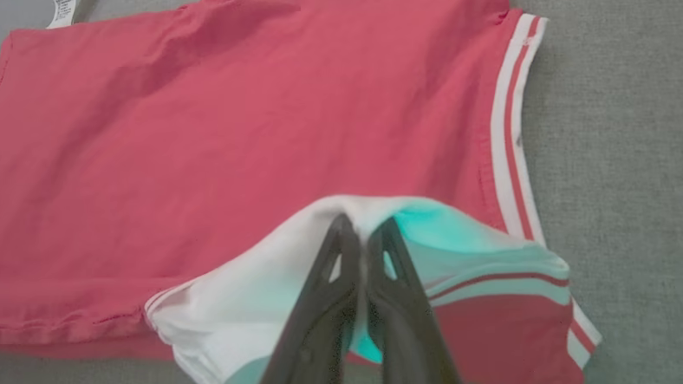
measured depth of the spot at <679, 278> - 16.8 centimeters
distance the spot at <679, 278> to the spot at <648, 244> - 1.7 centimeters
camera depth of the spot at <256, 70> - 27.2 centimeters
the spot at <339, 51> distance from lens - 25.1 centimeters
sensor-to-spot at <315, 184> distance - 22.5 centimeters
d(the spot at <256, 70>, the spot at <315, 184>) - 9.5 centimeters
